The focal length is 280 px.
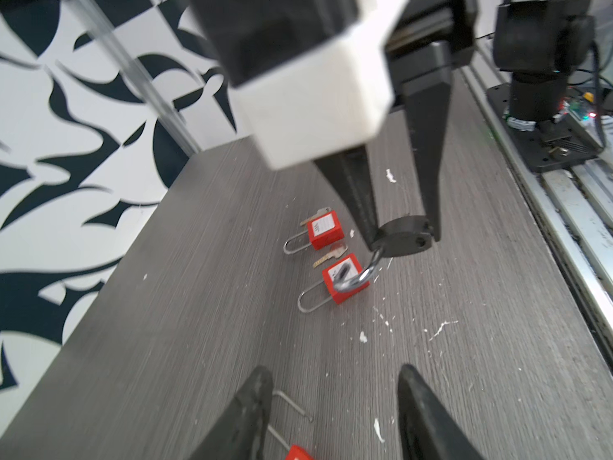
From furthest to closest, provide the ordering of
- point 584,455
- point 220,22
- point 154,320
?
point 154,320 > point 584,455 > point 220,22

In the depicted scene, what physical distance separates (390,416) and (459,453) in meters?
0.21

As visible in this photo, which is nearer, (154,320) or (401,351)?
(401,351)

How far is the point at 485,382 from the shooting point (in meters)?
0.22

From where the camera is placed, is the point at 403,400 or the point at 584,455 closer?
the point at 403,400

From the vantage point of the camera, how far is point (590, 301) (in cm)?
22.0

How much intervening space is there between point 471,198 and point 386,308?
0.565 ft

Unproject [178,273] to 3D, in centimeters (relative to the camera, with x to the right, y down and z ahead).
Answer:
(-21.4, 6.9, 49.7)

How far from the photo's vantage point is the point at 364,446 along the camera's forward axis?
0.762ft

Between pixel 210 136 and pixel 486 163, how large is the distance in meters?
0.74

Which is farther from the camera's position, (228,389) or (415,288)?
(228,389)

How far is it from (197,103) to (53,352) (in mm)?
594

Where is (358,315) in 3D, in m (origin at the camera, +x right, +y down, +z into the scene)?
(0.060, 0.088, 0.304)

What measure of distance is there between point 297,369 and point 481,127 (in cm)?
41.2

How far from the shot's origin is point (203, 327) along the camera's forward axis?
39.4 centimetres

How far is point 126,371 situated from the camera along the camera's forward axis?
0.41 m

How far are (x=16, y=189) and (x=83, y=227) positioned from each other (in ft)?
0.35

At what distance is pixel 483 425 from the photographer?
205 millimetres

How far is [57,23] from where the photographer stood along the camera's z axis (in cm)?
60.9

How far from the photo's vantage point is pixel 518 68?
30.0 cm

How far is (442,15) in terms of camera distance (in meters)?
0.10

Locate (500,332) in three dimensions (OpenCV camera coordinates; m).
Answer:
(0.175, 0.086, 0.235)

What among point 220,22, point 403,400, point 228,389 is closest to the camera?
point 220,22
